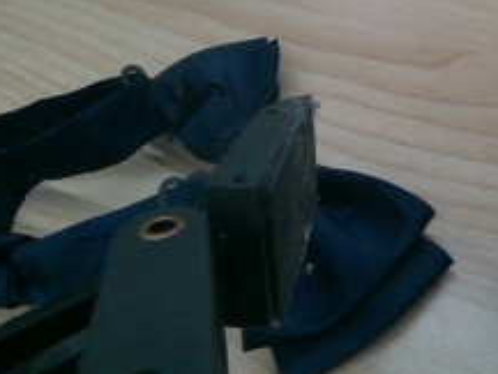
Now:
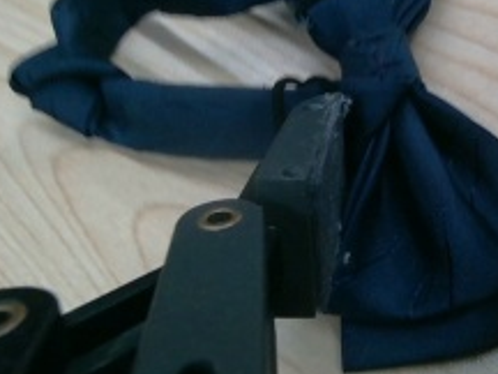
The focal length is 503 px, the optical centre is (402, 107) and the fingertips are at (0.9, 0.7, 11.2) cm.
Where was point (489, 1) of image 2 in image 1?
[331, 86]
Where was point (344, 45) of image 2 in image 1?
[214, 147]
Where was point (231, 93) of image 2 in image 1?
[132, 208]
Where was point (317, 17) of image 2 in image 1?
[187, 135]
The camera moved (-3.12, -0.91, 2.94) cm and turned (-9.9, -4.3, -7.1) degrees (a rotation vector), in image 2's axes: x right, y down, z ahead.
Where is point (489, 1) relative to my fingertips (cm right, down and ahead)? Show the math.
In image 1: (331, 86)
Lens distortion: small
With the camera's turn undone = (331, 86) rotated by (9.9, 4.3, 7.1) degrees = (377, -8)
Disparity in x = 377 - 489 = -112 px
Pixels from centre = 377 - 402 = -25 px
Depth = (focal length * move right - pixels from centre * move ahead) / disparity = (503 * (-3.12) - (-25) * 2.94) / (-112) = (-1569.36 - (-73.5)) / (-112) = -1495.86 / (-112) = 13.4 cm
Right of the camera = (x - centre x) * depth / focal length = (489 - 402) * 13.4 / 503 = 2.3 cm
Down from the camera = (y - centre y) * depth / focal length = (1 - 107) * 13.4 / 503 = -2.8 cm
From the fingertips = (right, down, depth) - fingertips = (2.3, -2.8, 13.4) - (0.9, 0.7, 11.2) = (1.4, -3.5, 2.2) cm
Between the fingers? no
